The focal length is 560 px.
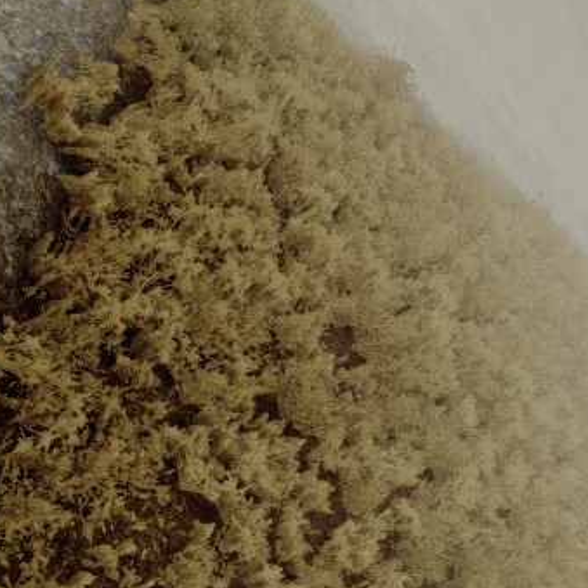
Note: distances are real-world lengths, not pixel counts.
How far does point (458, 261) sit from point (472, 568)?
442 cm

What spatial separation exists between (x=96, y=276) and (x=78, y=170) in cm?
133

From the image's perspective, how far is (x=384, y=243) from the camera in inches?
299

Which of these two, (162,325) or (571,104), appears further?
(571,104)

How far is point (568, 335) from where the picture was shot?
11400mm

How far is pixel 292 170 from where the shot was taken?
21.8 feet

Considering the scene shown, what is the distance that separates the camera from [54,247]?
4.19 metres

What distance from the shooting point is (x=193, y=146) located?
576 centimetres

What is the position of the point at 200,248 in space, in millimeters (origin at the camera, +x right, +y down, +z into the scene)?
(-919, -431, 5420)

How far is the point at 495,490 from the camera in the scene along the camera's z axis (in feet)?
23.5

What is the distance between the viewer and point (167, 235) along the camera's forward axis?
4.64 metres

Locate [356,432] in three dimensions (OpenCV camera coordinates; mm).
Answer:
(653, 1471, 5812)

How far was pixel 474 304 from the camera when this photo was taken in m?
9.02

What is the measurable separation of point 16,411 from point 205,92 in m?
3.84

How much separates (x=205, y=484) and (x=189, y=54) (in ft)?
16.7

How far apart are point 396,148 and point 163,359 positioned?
594 centimetres

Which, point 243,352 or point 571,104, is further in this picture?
point 571,104

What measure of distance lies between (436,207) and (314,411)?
5495 mm

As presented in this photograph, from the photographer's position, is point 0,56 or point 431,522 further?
point 431,522

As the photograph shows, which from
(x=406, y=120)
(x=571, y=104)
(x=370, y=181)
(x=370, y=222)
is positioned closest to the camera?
(x=370, y=222)

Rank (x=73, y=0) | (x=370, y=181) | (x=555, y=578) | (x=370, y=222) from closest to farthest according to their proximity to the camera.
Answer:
(x=73, y=0), (x=555, y=578), (x=370, y=222), (x=370, y=181)

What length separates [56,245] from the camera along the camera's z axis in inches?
164

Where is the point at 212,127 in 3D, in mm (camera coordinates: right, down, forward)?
(-942, -1901, 6433)
